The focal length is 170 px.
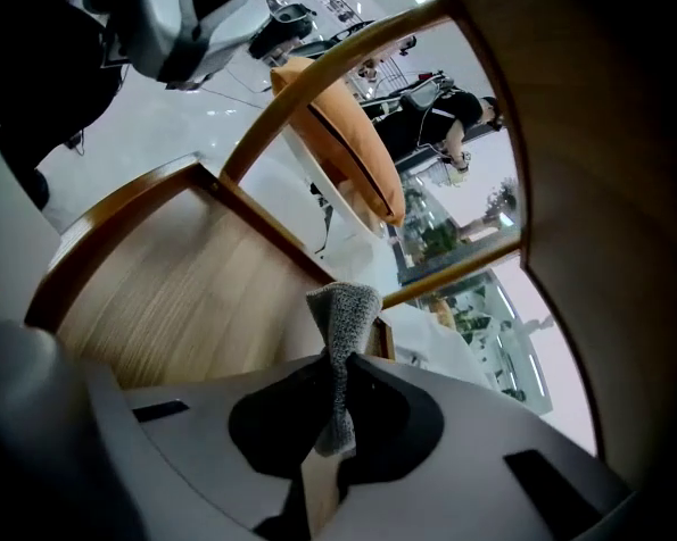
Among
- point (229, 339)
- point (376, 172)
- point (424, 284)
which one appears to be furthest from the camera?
point (376, 172)

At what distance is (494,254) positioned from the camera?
0.522 ft

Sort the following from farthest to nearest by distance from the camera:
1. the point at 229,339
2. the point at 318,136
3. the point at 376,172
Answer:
the point at 376,172 > the point at 318,136 > the point at 229,339

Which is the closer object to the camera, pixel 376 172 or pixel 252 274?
pixel 252 274

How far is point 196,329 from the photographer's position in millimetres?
79

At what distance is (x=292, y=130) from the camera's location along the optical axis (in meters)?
0.266

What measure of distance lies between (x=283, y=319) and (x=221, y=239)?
0.253ft

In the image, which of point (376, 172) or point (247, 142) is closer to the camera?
point (247, 142)

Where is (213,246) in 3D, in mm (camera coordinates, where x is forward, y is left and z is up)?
(103, 86, 17)

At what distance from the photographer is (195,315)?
8.1cm

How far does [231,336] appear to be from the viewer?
0.308 feet

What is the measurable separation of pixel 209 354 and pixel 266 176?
0.710m

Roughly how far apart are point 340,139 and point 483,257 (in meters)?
0.307

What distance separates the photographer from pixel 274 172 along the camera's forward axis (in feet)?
2.154

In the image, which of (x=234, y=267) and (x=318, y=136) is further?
(x=318, y=136)

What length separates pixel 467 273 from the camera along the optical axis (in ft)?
0.585

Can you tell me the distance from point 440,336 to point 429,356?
0.171ft

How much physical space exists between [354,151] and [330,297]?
1.079 feet

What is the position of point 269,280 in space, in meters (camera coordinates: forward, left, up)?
(0.132, 0.056, -0.008)

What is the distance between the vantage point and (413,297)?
21.2cm

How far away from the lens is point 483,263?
0.549 ft

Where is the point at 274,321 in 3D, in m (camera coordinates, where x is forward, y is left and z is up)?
(0.124, 0.048, -0.038)

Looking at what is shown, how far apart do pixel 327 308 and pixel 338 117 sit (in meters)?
0.320
